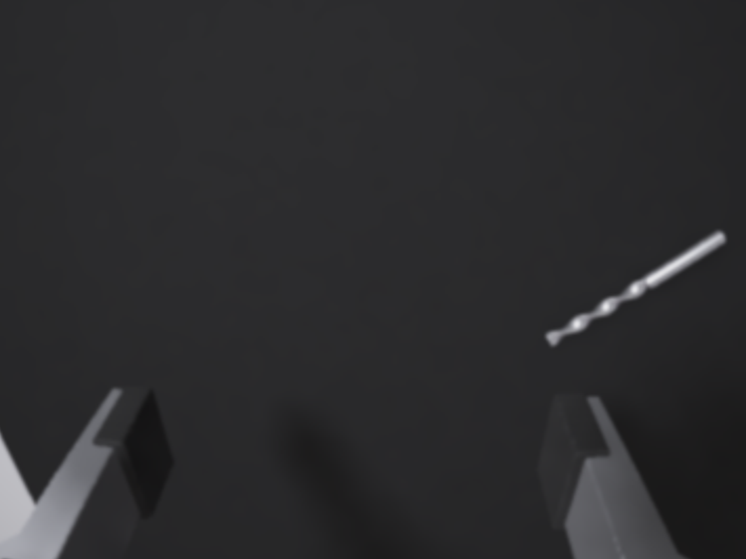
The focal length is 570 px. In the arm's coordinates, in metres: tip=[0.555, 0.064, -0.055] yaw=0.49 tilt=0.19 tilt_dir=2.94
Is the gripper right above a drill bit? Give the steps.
Drill bit: pixel (644, 284)
Going straight down, the gripper lands at: (382, 349)
Gap right in the picture ≈ 0.071 m
Gap up in the picture ≈ 0.025 m
Picture right, in the arm's axes = (cos(yaw), sin(yaw)) = (cos(0.49), sin(0.49)) = (0.882, 0.471)
Picture up, in the arm's axes = (-sin(yaw), cos(yaw)) = (-0.471, 0.882)
Move = gap right × picture right + gap up × picture up = 0.071 × (0.882, 0.471) + 0.025 × (-0.471, 0.882) = (0.051, 0.055) m
Goal = tip + move = (0.555, 0.064) + (0.051, 0.055) = (0.606, 0.119) m
Length of the move = √(0.051² + 0.055²) = 0.075 m
Lined up (within 0.02 m)? 0.075 ≥ 0.02, so no
